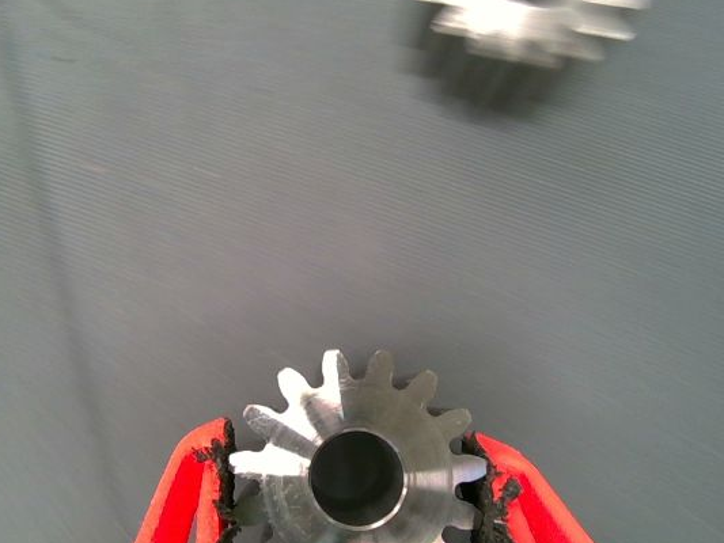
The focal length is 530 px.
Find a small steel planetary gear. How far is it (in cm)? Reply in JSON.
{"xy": [356, 494], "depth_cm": 8.4}
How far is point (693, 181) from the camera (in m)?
0.126
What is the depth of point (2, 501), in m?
0.117
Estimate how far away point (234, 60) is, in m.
0.135
